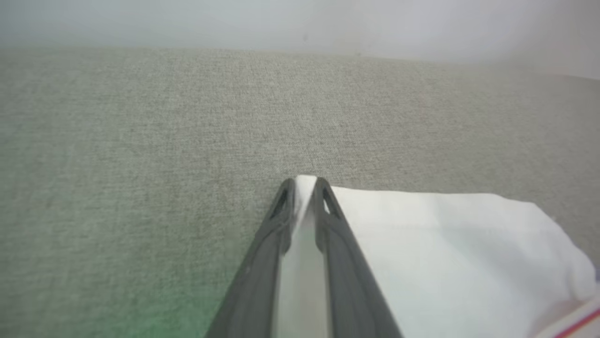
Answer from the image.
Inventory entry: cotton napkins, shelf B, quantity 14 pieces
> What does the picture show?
A gripper with two dark fingers is at the edge of a white piece of cloth lying on a grey textured surface.
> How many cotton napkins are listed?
The entry lists 14 pieces.
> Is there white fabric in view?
Yes, there is a piece of white fabric in view.
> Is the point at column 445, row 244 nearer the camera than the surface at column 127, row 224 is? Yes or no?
No
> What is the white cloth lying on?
The white cloth is lying on a grey textured surface.
